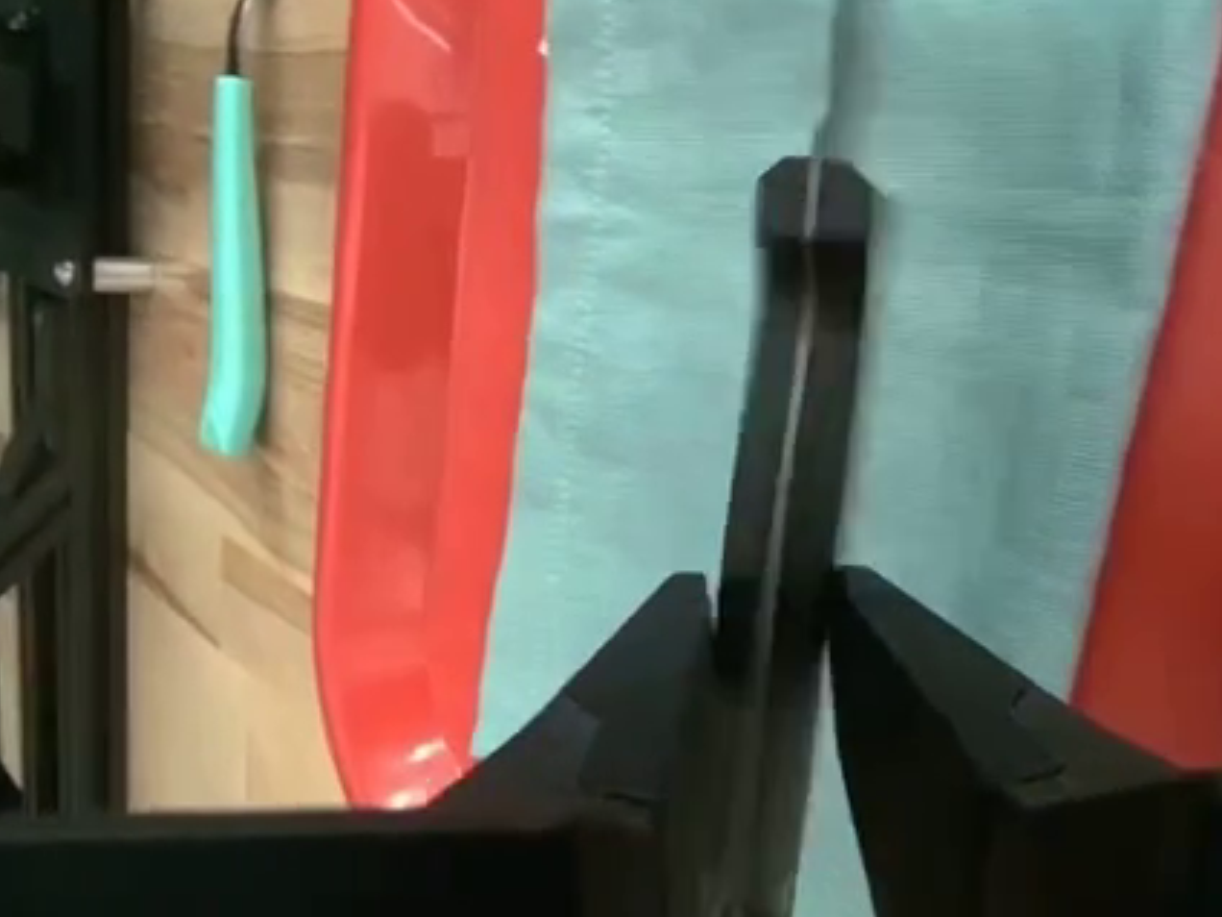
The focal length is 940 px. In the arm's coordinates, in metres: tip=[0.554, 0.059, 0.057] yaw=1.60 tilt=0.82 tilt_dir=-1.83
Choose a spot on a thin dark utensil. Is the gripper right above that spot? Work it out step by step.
Thin dark utensil: pixel (799, 416)
Spot straight below the gripper: (945, 545)
Error right in the image ≈ 0.009 m, after correcting for the viewing angle (in raw pixels, the point is left of the landing spot)
Error up in the image ≈ 0.023 m
Image right, in the arm's axes = (cos(yaw), sin(yaw)) = (cos(1.60), sin(1.60)) = (-0.029, 1.000)
Image up, in the arm's axes = (-sin(yaw), cos(yaw)) = (-1.000, -0.029)
Move = error right × image right + error up × image up = 0.009 × (-0.029, 1.000) + 0.023 × (-1.000, -0.029) = (-0.023, 0.008) m
Goal = tip + move = (0.554, 0.059) + (-0.023, 0.008) = (0.531, 0.067) m
Length of the move = √((-0.023)² + 0.008²) = 0.024 m
Lined up (within 0.02 m)? 0.024 ≥ 0.02, so no
